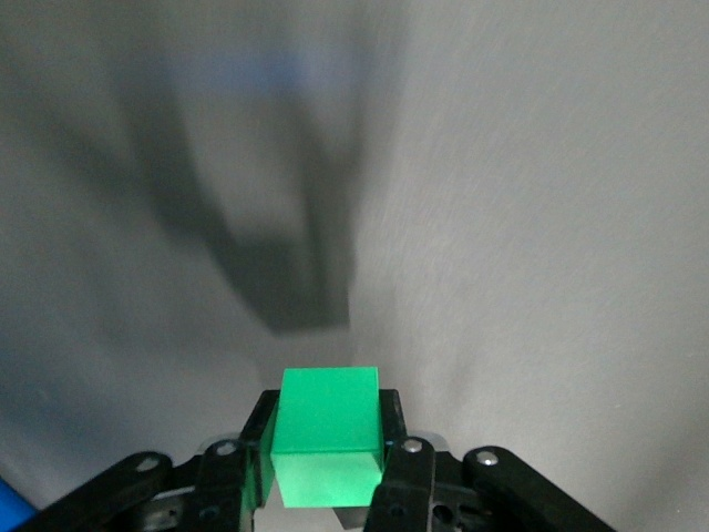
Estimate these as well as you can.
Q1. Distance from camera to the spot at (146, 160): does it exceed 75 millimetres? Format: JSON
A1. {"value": true}

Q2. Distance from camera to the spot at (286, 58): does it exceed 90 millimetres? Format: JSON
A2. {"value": true}

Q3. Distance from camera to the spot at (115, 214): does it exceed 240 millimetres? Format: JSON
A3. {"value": false}

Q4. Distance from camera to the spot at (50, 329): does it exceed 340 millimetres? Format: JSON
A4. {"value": false}

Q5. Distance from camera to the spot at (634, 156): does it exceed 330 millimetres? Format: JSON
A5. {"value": false}

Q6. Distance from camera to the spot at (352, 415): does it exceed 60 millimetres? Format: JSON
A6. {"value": true}

